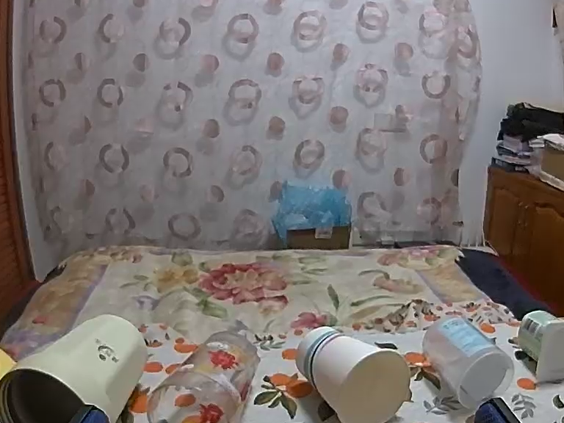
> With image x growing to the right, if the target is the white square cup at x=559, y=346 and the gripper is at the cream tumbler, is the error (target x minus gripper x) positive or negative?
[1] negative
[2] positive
[2] positive
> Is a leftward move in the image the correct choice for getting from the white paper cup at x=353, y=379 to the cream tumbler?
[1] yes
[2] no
[1] yes
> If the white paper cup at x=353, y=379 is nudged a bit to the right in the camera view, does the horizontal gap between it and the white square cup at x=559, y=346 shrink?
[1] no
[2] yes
[2] yes
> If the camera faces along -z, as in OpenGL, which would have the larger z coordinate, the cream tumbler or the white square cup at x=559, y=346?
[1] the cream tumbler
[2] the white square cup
[1] the cream tumbler
